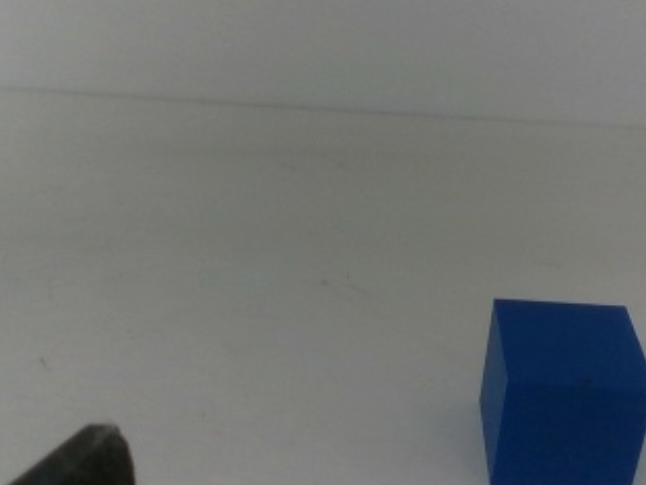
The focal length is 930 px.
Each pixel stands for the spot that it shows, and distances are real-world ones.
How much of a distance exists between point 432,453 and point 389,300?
10.5 cm

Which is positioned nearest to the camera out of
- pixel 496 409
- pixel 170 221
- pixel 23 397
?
pixel 496 409

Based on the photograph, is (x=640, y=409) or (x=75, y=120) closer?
(x=640, y=409)

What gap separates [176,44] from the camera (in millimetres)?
641

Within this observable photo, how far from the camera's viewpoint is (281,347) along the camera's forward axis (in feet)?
1.354

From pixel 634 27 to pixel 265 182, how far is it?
0.272 metres

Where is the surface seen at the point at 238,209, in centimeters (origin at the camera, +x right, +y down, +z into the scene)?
(-4.7, -1.8, 52.1)

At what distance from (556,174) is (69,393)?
33.6 cm

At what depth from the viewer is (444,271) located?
1.552 feet

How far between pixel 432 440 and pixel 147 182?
25.4cm

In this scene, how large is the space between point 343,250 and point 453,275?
59mm

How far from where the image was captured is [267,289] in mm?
451

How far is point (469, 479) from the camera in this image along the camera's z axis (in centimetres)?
34.7

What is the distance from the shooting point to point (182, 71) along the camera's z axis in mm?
650

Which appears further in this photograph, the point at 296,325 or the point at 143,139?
the point at 143,139

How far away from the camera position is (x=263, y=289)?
0.451m

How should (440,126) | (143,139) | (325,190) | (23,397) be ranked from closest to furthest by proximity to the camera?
(23,397)
(325,190)
(143,139)
(440,126)

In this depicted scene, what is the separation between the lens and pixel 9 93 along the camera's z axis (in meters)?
0.643

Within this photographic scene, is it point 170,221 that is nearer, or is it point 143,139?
point 170,221

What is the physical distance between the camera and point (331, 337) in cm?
42.0

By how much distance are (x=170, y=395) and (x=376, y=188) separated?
0.700 ft

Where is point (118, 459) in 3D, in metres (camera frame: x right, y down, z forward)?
(-0.023, 0.025, 0.108)

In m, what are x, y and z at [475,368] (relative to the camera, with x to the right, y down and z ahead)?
(0.067, 0.055, 0.405)
